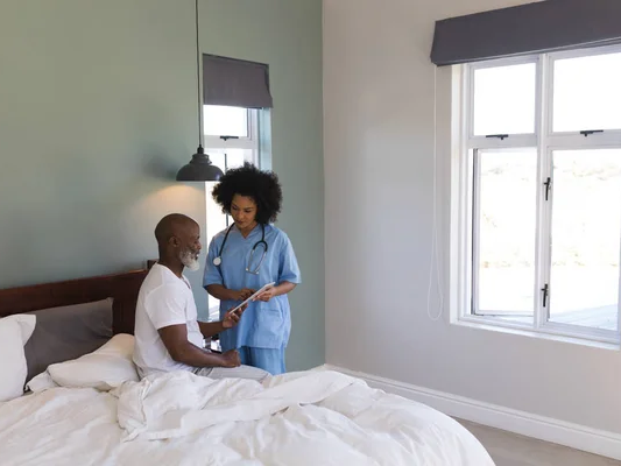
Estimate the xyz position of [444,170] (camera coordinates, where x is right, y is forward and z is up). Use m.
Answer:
(0.83, 3.93, 0.38)

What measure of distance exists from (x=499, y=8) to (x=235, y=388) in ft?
8.58

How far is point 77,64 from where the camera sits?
3098 mm

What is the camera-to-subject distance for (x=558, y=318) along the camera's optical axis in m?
3.73

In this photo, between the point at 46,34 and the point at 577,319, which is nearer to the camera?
the point at 46,34

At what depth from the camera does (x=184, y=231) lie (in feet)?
8.54

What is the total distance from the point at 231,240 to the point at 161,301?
751 millimetres

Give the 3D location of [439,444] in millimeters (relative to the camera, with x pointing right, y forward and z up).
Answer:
(416, 2047, -680)

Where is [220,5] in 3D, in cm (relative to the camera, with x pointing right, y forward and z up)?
(-53, 375, 134)

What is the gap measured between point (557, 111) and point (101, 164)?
98.8 inches

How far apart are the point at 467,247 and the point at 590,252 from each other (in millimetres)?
733

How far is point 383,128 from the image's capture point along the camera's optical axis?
165 inches

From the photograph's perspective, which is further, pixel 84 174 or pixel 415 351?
pixel 415 351

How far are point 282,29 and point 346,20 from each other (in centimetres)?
48

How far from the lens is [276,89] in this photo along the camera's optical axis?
13.5ft

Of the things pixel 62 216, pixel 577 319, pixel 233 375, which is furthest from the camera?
pixel 577 319

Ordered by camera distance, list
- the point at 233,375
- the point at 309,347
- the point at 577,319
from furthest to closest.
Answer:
the point at 309,347 > the point at 577,319 > the point at 233,375

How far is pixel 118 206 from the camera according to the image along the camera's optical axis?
3.29m

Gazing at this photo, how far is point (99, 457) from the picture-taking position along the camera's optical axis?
195cm

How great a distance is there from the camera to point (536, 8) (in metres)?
3.47

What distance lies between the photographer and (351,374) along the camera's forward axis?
178 inches

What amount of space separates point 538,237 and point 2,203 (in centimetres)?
283

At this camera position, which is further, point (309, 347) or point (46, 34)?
point (309, 347)
